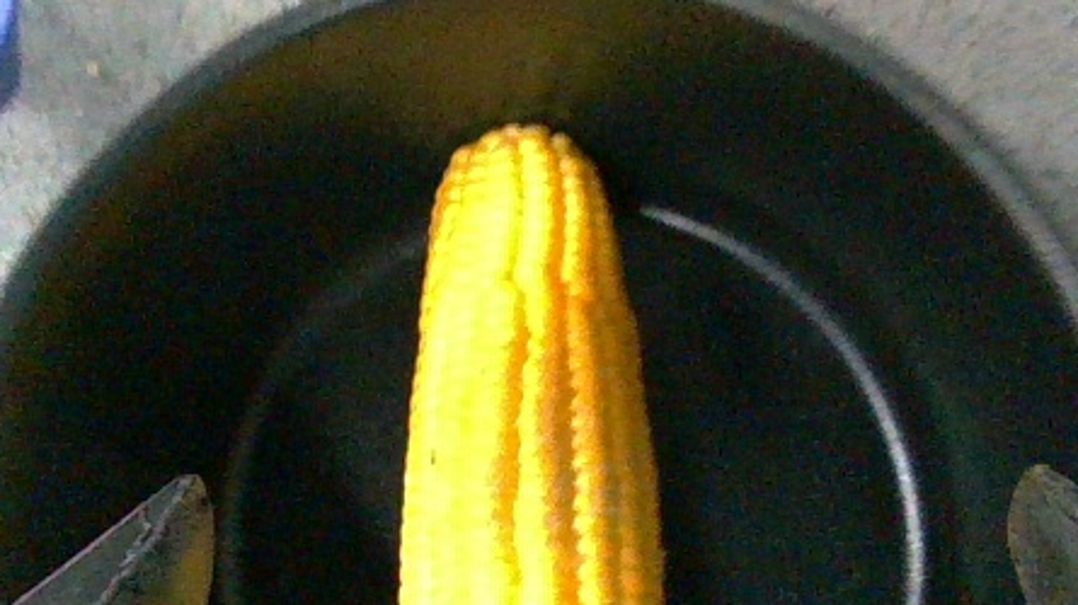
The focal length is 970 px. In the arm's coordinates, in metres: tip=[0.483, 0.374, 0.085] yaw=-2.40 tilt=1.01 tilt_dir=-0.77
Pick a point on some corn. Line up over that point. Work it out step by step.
Corn: pixel (529, 492)
Going straight down, the gripper lands at: (605, 600)
Error right in the image: about -0.012 m
Error up in the image: about 0.016 m
Image right, in the arm's axes = (cos(yaw), sin(yaw)) = (cos(-2.40), sin(-2.40)) = (-0.737, -0.675)
Image up, in the arm's axes = (-sin(yaw), cos(yaw)) = (0.675, -0.737)
Move = error right * image right + error up * image up = -0.012 * (-0.737, -0.675) + 0.016 * (0.675, -0.737) = (0.020, -0.004) m
Goal = tip + move = (0.483, 0.374) + (0.020, -0.004) = (0.503, 0.370) m
Distance to move = sqrt(0.020^2 + (-0.004)^2) = 0.02040 m
Lined up already (within 0.02 m)? 0.02040 >= 0.02, so no
